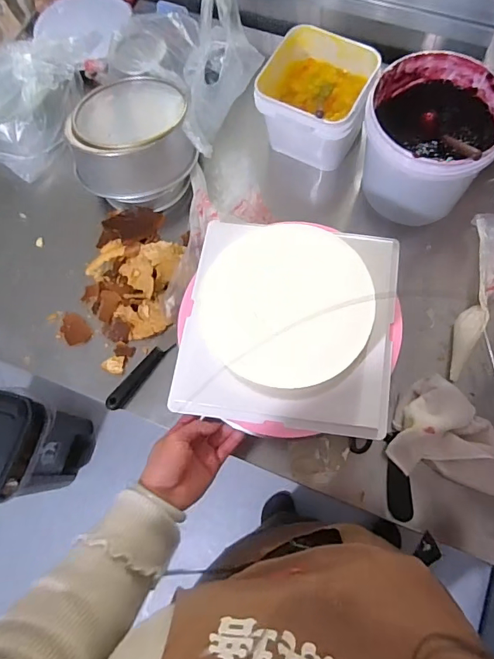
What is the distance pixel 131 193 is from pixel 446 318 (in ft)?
1.827

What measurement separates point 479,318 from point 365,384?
0.821ft

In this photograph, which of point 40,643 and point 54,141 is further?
point 54,141

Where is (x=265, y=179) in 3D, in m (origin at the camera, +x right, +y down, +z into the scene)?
(0.039, -0.296, 0.857)

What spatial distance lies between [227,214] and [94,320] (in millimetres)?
279

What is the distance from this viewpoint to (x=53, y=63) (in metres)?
0.813

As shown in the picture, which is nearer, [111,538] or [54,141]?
[111,538]

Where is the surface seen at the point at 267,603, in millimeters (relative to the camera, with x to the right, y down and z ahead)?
(16, 184, 315)

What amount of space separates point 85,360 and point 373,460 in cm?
48.0

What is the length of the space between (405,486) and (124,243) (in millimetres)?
578

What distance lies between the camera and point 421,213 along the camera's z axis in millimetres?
687

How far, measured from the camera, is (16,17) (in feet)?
3.142

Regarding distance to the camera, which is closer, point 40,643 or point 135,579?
point 40,643

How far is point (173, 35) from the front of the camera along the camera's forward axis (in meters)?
0.729

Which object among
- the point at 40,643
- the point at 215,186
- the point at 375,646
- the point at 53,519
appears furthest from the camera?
the point at 53,519

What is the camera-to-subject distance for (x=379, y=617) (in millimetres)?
321

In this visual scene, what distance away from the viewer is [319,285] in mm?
503

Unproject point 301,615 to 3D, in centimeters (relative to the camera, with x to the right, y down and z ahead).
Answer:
(3.9, 19.1, 31.1)

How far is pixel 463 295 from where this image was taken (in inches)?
26.20

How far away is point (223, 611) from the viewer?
0.313 meters

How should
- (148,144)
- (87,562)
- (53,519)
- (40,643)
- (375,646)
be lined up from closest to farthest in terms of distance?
(375,646)
(40,643)
(87,562)
(148,144)
(53,519)

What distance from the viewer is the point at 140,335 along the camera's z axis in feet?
2.416

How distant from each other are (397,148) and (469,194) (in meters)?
0.238
